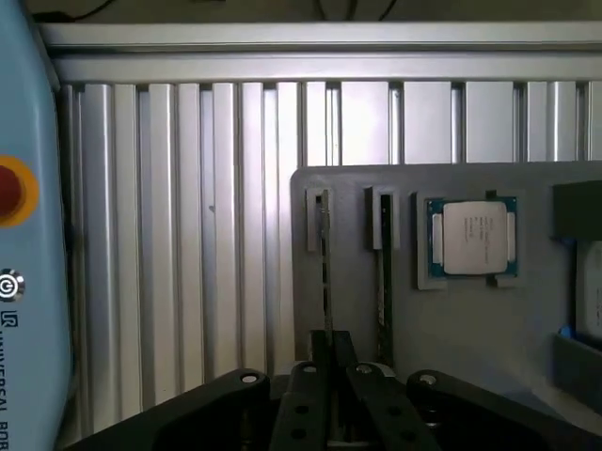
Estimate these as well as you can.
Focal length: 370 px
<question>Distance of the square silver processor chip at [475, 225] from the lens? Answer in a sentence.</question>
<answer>Relative to the camera, the square silver processor chip at [475, 225] sits at a depth of 21.2 centimeters.</answer>
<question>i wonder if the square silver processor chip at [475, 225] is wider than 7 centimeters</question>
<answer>no</answer>
